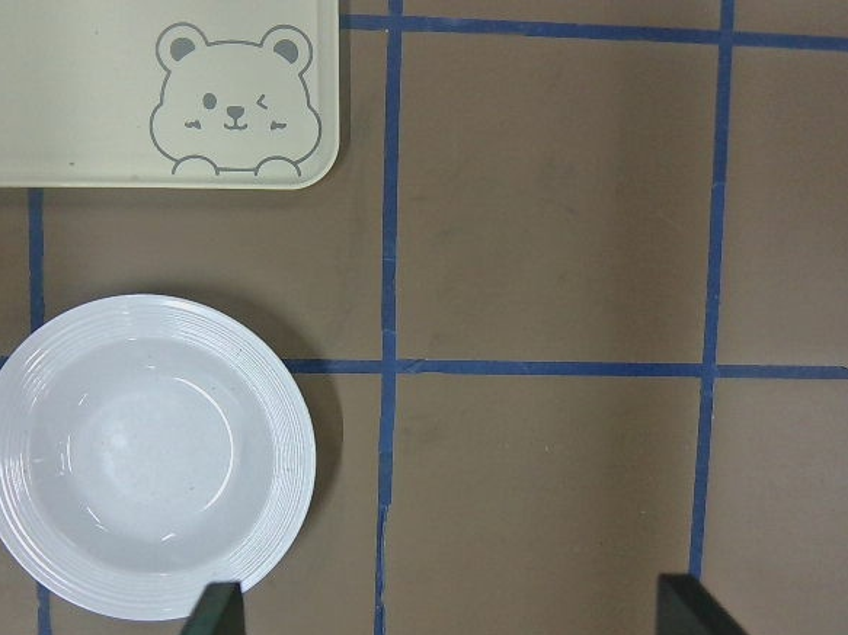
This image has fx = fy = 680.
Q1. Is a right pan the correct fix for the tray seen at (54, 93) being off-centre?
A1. no

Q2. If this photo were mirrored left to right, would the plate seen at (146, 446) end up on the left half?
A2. no

